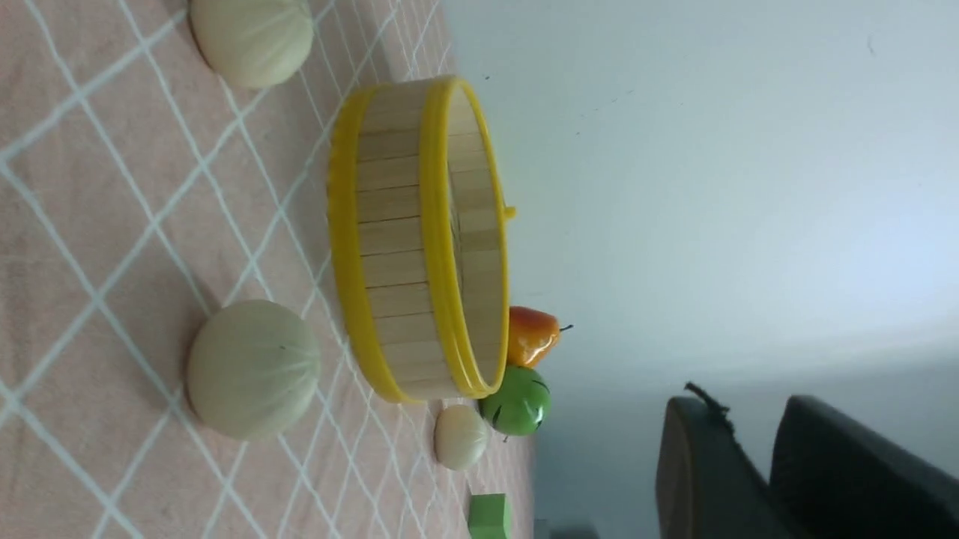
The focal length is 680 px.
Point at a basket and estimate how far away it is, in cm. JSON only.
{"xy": [421, 214], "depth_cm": 38.4}
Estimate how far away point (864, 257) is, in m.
0.897
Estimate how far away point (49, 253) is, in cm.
19.7
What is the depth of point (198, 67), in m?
0.283
